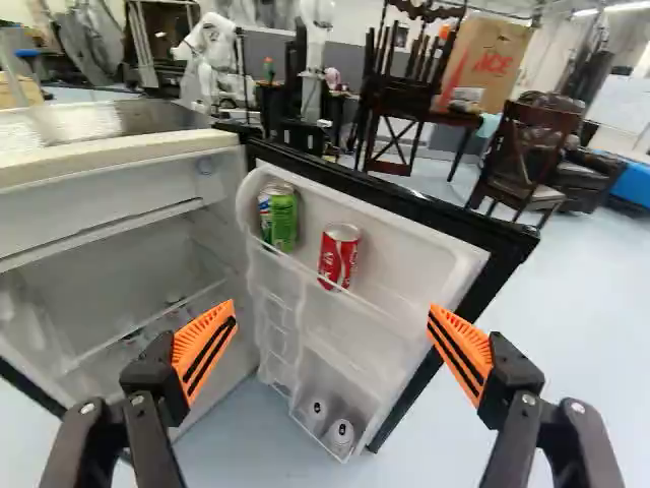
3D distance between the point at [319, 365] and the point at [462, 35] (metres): 2.66
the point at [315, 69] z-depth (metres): 1.71
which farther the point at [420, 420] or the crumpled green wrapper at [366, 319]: no crumpled green wrapper in view
